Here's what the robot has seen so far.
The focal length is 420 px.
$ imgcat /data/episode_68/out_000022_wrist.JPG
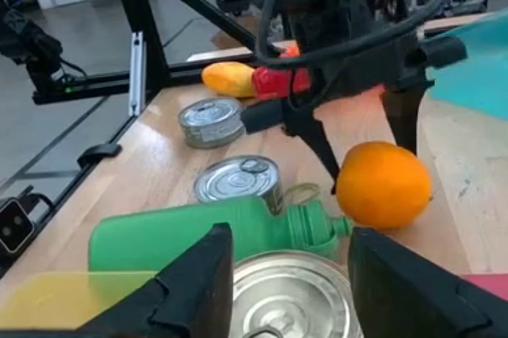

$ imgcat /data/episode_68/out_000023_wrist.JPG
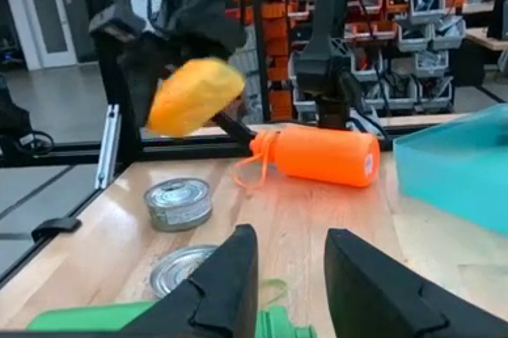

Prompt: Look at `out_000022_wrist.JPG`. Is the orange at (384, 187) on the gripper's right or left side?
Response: Right.

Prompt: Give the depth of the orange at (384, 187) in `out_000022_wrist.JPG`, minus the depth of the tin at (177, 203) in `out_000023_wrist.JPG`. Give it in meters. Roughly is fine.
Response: -0.19 m.

